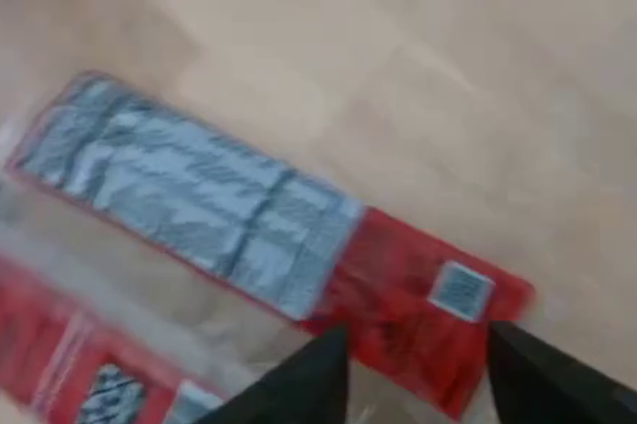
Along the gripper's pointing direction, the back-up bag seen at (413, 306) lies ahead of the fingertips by 1.7 centimeters.
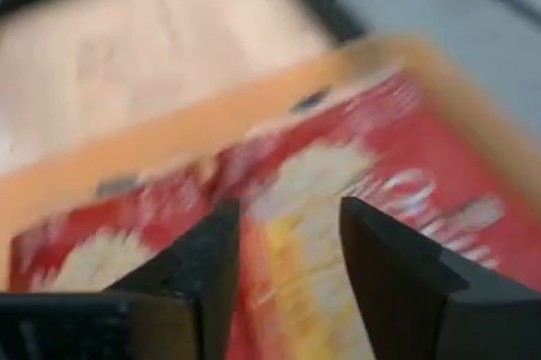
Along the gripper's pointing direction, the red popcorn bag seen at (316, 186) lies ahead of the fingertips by 4.1 centimeters.
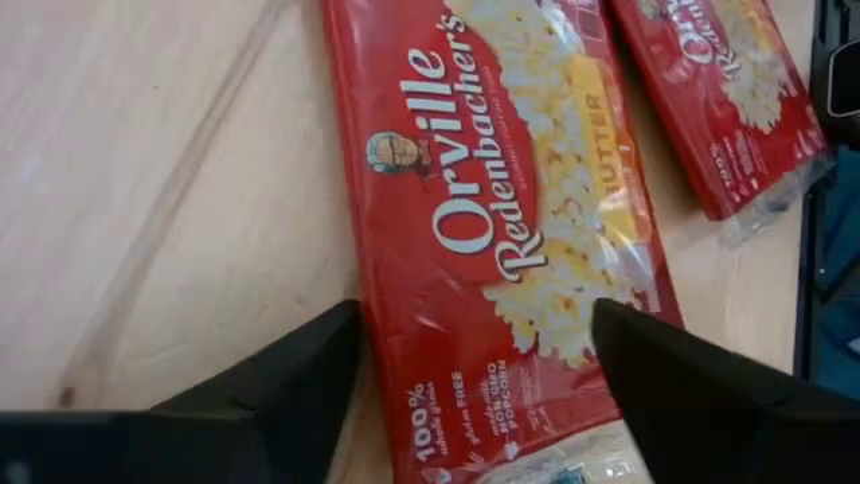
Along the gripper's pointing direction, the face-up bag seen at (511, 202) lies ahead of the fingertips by 1.0 centimeters.
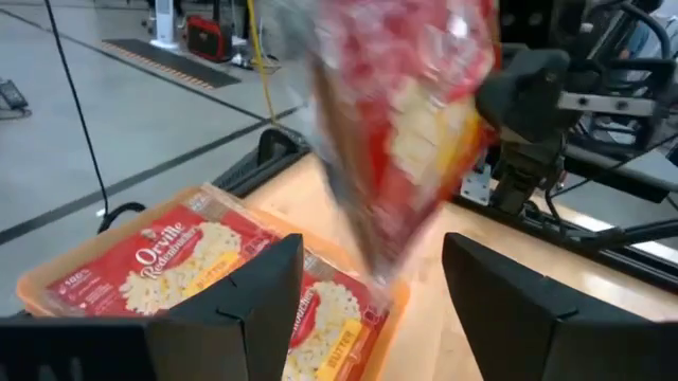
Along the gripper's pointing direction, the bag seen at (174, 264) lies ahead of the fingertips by 14.1 centimeters.
